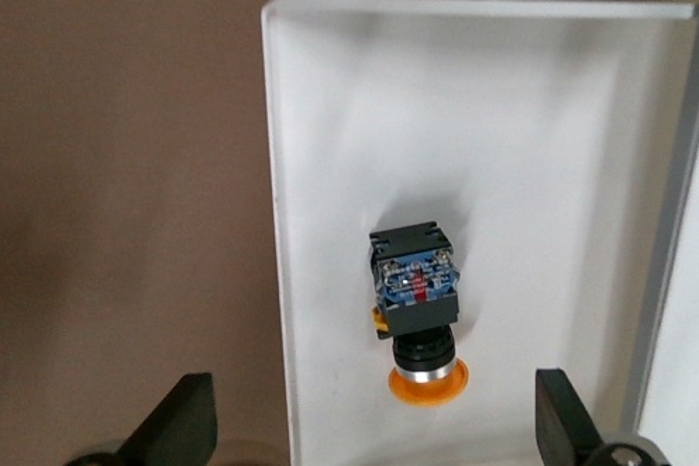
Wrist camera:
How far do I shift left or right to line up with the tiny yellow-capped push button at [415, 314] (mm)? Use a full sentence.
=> The left/right gap between the gripper fingers and the tiny yellow-capped push button at [415, 314] measures 12 millimeters right.
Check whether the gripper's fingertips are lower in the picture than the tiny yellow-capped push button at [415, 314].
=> Yes.
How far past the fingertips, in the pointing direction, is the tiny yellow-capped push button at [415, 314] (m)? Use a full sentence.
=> Along the gripper's pointing direction, the tiny yellow-capped push button at [415, 314] lies ahead of the fingertips by 0.049 meters.
